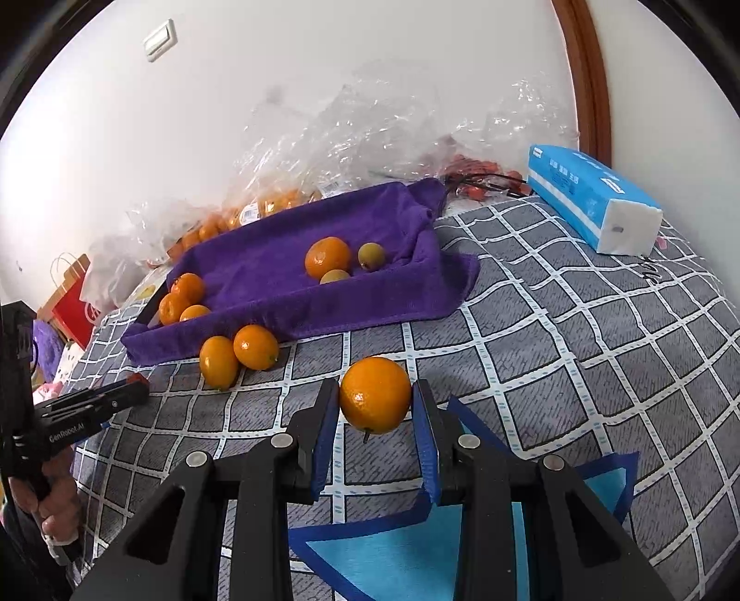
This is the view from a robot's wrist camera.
Measured from the camera, the farther of the blue tissue pack at pixel (592, 199) and the orange at pixel (375, 394) is the blue tissue pack.
The distance between the lens and pixel (387, 149) is 0.33 m.
Measured from the camera, pixel (285, 198) is 0.42 m away.
The depth of pixel (316, 537) is 0.10 m.
Pixel (464, 237) is at a depth of 0.25 m.
